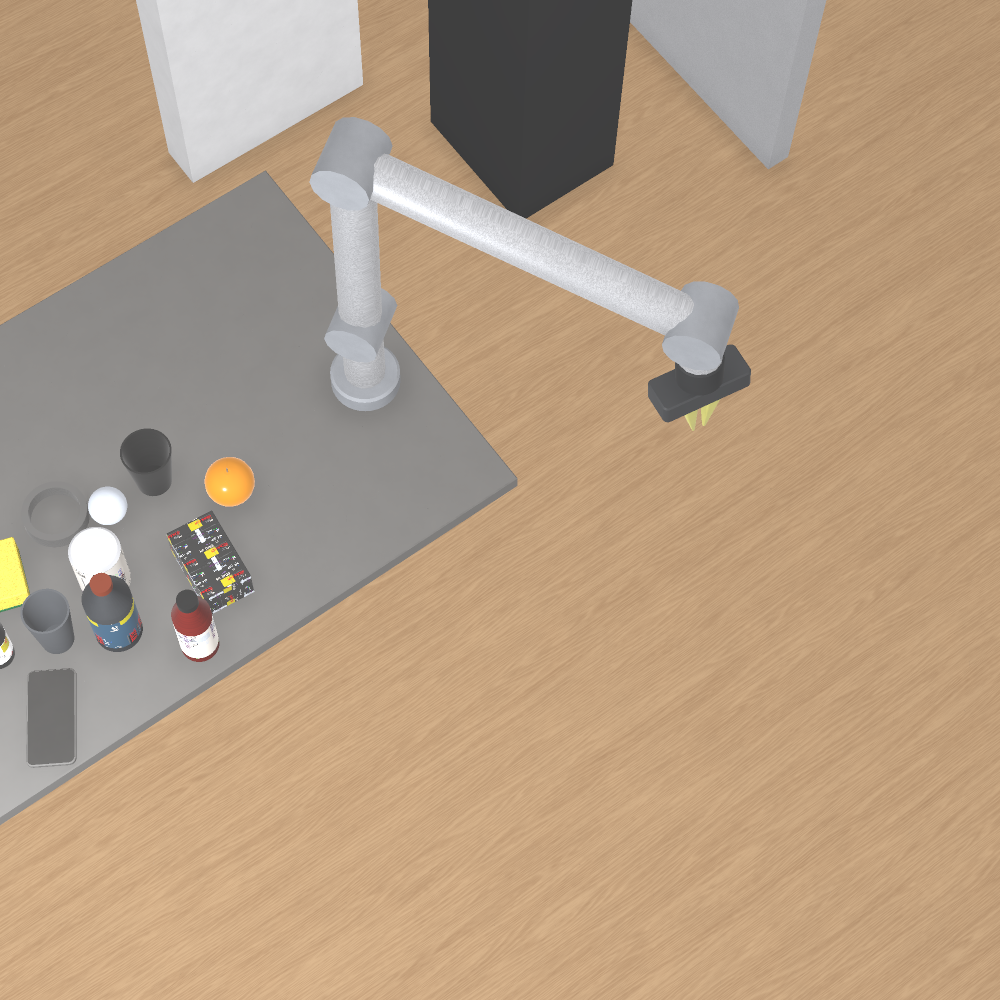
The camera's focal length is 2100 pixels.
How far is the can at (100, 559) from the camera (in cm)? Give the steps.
Physical span ≈ 7.2 cm
Edges: (73, 568), (122, 552)
Span in pixels = √((122 - 73)² + (568 - 552)²) = 52 px
Distance from the camera = focal length · physical span / span in pixels = 2100 · 7.2 / 52 = 290.8 cm
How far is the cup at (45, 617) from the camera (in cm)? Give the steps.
Physical span ≈ 9.4 cm
Edges: (40, 590), (53, 653)
Span in pixels = √((53 - 40)² + (653 - 590)²) = 64 px
Distance from the camera = focal length · physical span / span in pixels = 2100 · 9.4 / 64 = 308.4 cm
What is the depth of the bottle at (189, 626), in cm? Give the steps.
Physical span ≈ 5.3 cm
Edges: (176, 631), (213, 619)
Span in pixels = √((213 - 176)² + (631 - 619)²) = 39 px
Distance from the camera = focal length · physical span / span in pixels = 2100 · 5.3 / 39 = 285.4 cm
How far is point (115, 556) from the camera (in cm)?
295.3
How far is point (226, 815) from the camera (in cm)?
379.6
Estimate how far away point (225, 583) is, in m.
2.99
